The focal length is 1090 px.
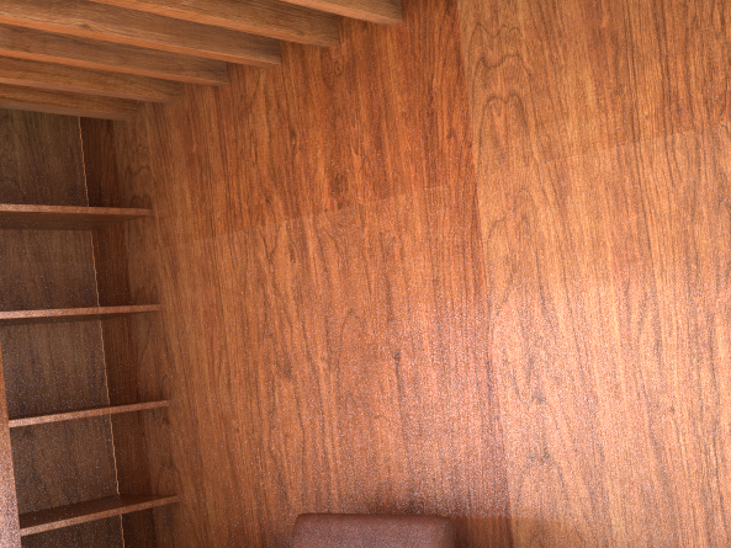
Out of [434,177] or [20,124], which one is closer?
[434,177]

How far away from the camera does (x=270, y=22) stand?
136 inches

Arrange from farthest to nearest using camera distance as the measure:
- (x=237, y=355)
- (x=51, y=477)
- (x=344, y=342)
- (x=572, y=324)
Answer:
(x=51, y=477) > (x=237, y=355) > (x=344, y=342) > (x=572, y=324)

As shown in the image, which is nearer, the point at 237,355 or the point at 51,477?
the point at 237,355

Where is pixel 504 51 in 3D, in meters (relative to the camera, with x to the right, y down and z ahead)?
(0.41, -0.65, 3.24)

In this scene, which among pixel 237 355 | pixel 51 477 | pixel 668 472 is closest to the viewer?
pixel 668 472

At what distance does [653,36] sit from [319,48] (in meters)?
1.24

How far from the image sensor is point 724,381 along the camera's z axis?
2790 millimetres

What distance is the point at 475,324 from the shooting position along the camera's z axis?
3.33 metres

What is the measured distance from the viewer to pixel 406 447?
3.52m

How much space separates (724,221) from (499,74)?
834 mm

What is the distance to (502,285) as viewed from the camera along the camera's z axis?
10.7 ft

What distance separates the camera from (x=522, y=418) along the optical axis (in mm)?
3215

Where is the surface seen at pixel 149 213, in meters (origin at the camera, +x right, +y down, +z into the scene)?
(-0.85, -0.24, 4.38)

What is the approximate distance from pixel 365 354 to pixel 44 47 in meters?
1.40

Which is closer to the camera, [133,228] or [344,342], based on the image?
[344,342]

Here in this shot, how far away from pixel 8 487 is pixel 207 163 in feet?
4.47

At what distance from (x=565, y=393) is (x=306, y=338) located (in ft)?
3.47

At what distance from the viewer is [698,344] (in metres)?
2.84

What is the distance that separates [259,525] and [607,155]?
191 cm

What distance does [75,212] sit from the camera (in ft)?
13.5

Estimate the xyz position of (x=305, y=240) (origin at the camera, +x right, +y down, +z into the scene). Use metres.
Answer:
(-0.21, -0.11, 3.81)

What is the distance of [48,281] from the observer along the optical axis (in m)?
4.48
